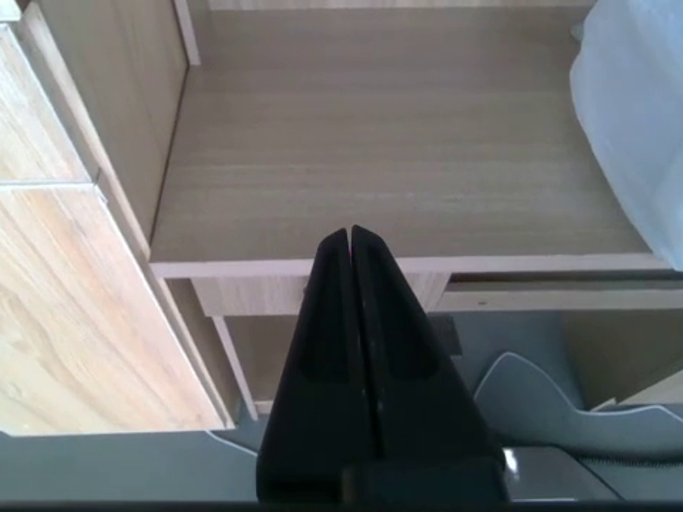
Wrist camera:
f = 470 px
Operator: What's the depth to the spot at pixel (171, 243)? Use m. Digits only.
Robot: 0.485
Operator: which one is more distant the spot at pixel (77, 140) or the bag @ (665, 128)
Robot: bag @ (665, 128)
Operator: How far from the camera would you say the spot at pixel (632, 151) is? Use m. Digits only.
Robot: 0.518
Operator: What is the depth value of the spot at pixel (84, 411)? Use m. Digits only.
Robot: 0.898
